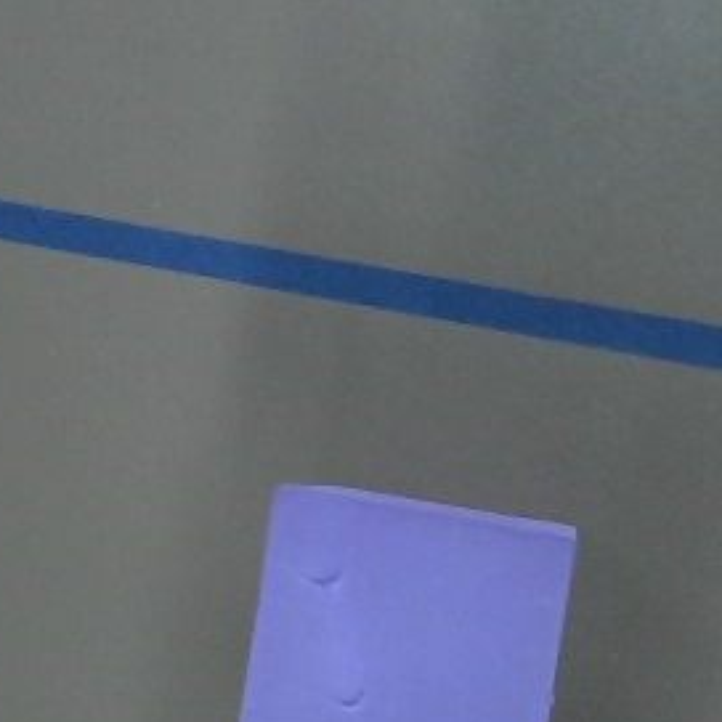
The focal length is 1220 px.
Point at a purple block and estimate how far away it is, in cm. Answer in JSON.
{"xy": [404, 651], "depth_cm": 24.2}
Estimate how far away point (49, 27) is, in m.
0.321
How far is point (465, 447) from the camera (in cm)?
30.1
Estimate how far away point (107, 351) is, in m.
0.318
